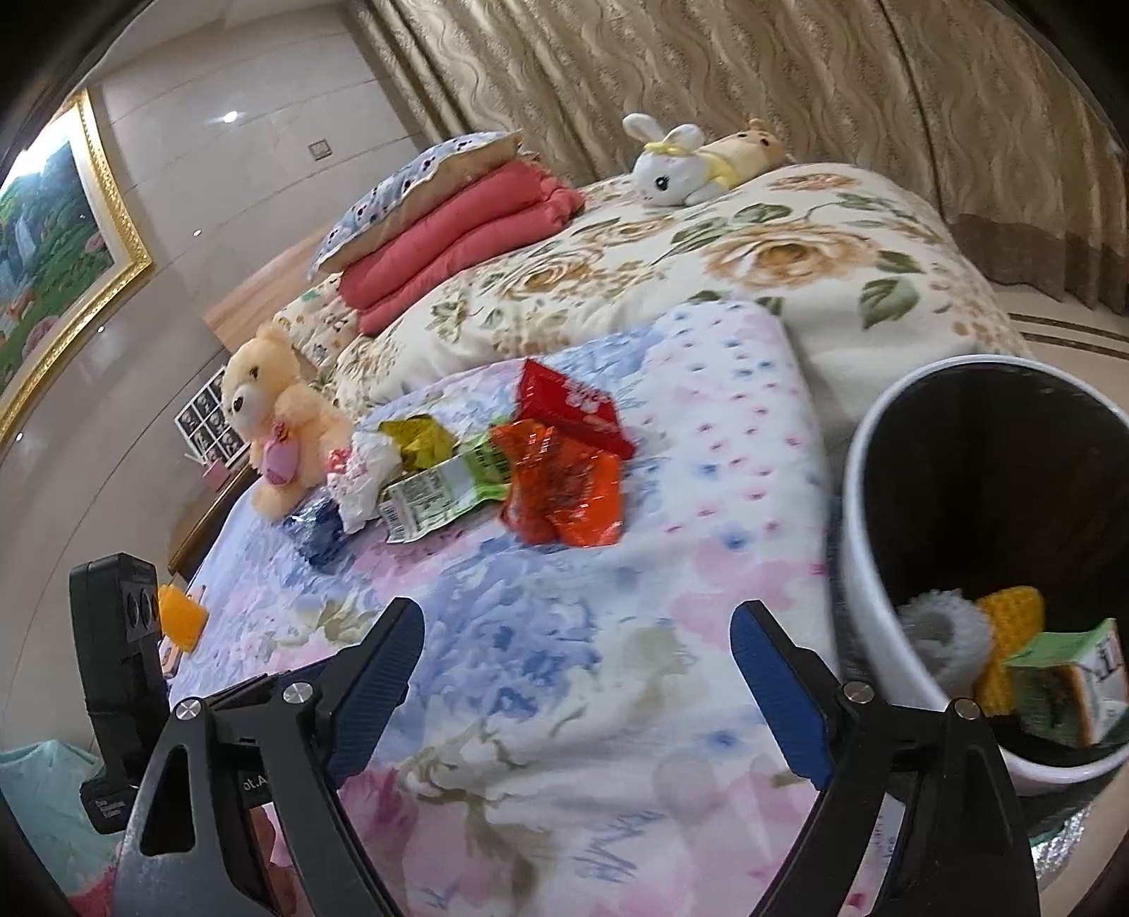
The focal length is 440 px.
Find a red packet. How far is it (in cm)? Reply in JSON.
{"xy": [569, 410], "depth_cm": 24.6}
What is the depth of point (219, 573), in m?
0.464
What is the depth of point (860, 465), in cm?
14.0
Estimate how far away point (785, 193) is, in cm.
44.9
